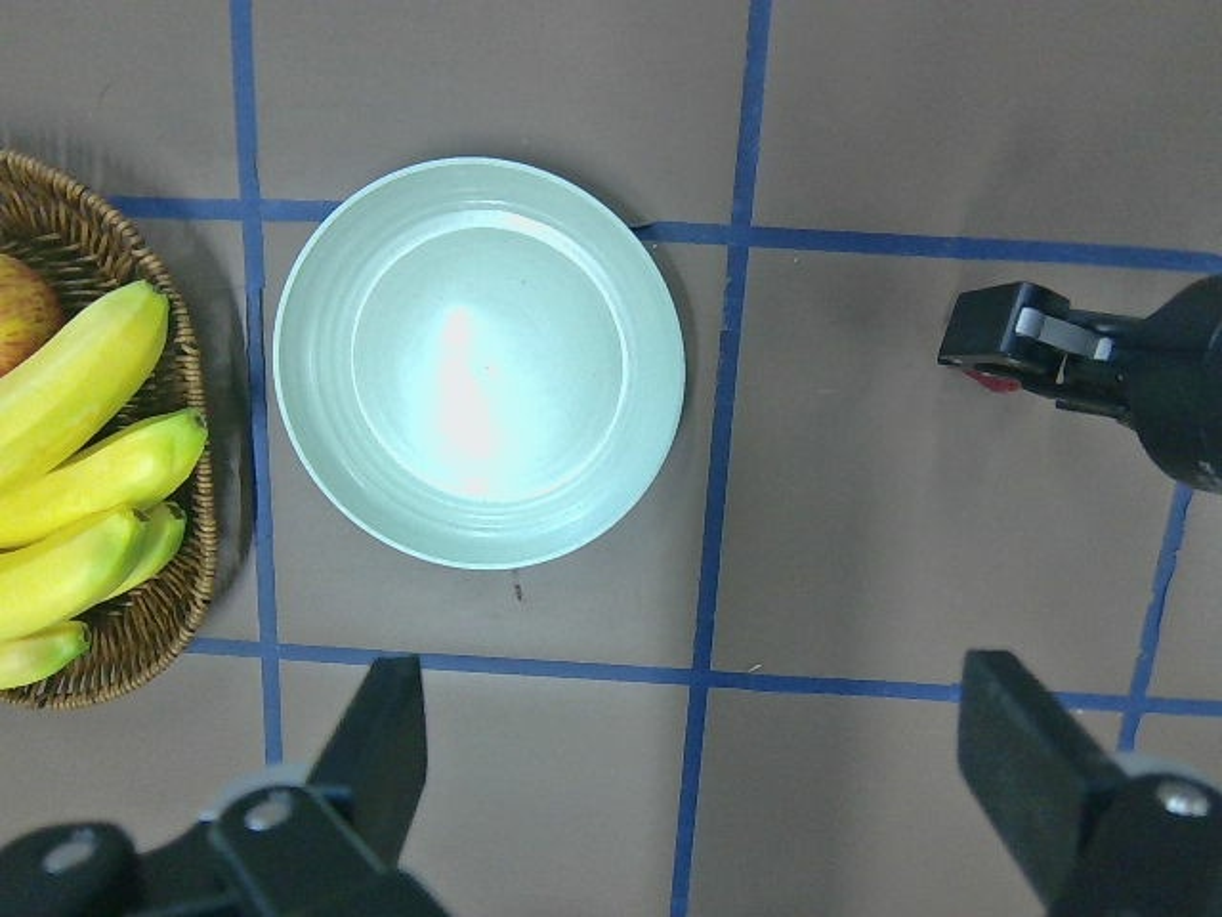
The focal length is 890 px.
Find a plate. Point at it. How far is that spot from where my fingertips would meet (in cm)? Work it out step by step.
Where the fingertips would meet: at (690, 672), depth ≈ 15.9 cm
Plate: at (478, 342), depth ≈ 44.1 cm
Forward = object depth − fingertip depth = 44.1 − 15.9 = 28.2 cm
Right of the fingertips ≈ -8.5 cm
Down from the fingertips ≈ -9.4 cm
Straight-line distance = √(forward² + right² + down²) = √(28.2² + (-8.5)² + (-9.4)²) = 30.9 cm
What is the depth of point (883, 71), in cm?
41.2
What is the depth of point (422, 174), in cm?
40.5
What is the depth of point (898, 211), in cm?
42.8
